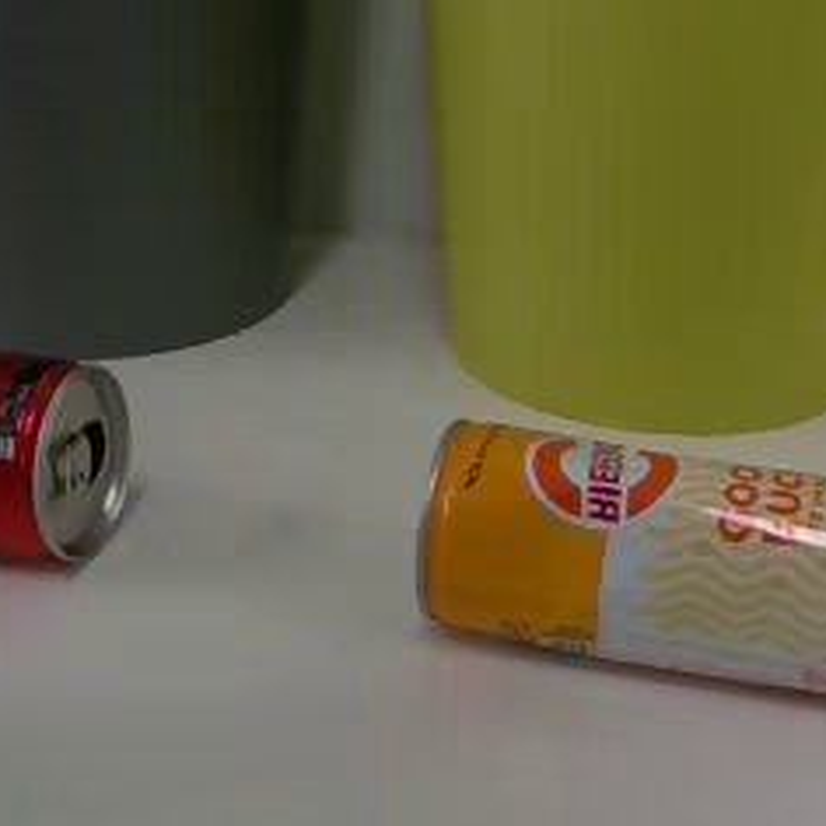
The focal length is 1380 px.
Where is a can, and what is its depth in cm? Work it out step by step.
Location: (610, 551)
Endpoints: (686, 669), (718, 465)
Span in the image = sqrt((718 - 686)^2 + (669 - 465)^2) = 206 px
Physical span ≈ 5.0 cm
Depth = focal length * physical span / span in the image = 1380 * 5.0 / 206 = 33.5 cm
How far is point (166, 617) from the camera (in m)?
0.350
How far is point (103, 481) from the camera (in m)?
0.377
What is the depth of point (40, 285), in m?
0.464
